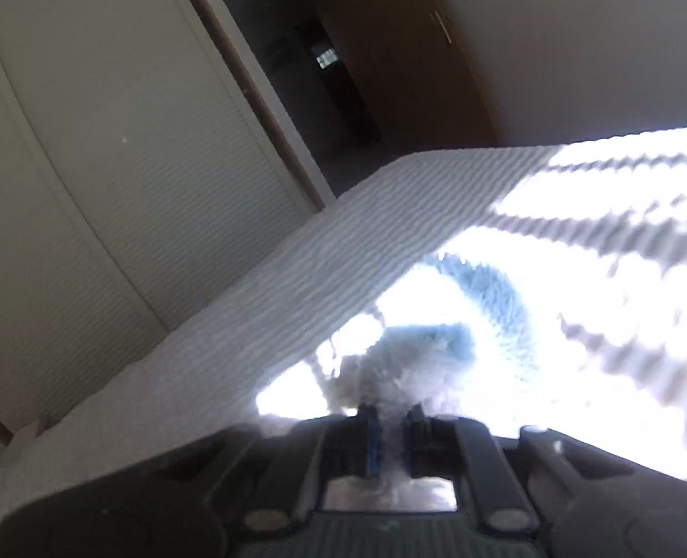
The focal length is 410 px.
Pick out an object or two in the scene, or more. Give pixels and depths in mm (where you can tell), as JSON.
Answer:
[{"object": "white louvred wardrobe", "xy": [77, 173], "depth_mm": 1065}, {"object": "wooden door", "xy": [409, 34]}, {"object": "garment", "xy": [399, 368]}]

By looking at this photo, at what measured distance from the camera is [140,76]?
1.073m

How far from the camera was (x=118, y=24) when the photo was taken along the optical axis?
3.223 ft

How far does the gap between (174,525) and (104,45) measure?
56.06 inches

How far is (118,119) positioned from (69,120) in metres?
0.167

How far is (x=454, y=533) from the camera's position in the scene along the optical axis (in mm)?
52

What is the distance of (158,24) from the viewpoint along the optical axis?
1042mm

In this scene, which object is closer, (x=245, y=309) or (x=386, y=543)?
(x=386, y=543)

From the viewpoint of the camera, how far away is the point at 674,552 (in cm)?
3.5

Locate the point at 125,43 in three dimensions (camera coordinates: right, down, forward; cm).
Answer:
(-70.6, -74.6, 101.7)

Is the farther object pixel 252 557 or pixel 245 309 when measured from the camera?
pixel 245 309

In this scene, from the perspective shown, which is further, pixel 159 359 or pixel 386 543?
pixel 159 359

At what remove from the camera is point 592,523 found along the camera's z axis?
0.047 meters

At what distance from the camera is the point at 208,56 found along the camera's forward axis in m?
1.144

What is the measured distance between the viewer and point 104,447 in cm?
77.3

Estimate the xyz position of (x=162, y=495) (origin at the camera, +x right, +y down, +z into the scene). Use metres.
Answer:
(-0.033, 0.037, 0.061)

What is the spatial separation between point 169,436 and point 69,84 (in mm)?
1085
